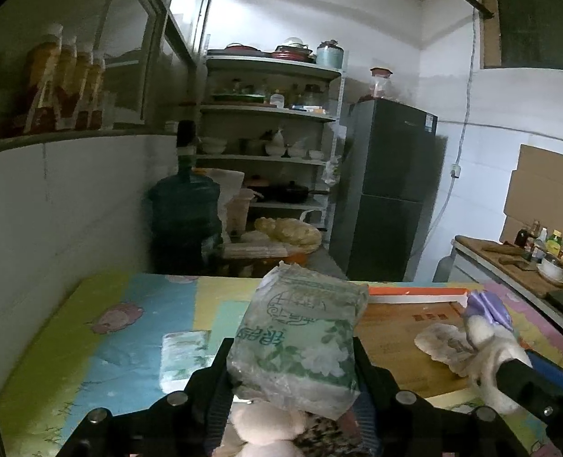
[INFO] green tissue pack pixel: column 300, row 336
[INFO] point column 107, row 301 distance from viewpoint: 14.9 inches
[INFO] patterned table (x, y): column 69, row 341
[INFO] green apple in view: false
